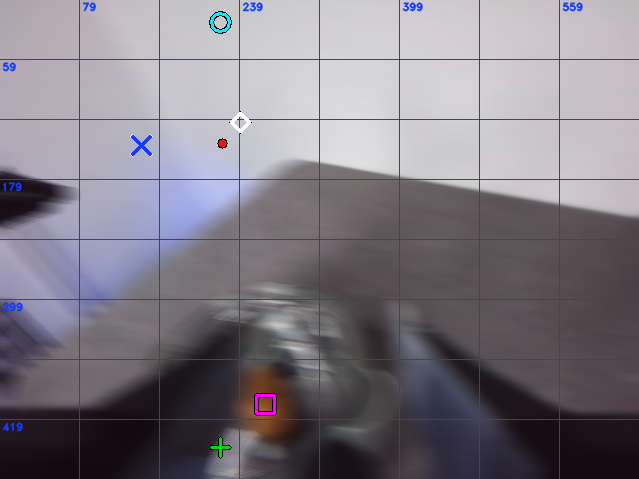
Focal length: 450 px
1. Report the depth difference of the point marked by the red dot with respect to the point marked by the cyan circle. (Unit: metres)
0.331 m.
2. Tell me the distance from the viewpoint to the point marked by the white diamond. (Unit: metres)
1.182 m.
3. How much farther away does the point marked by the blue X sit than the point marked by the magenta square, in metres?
0.937 m.
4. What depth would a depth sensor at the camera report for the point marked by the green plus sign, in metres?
0.101 m.
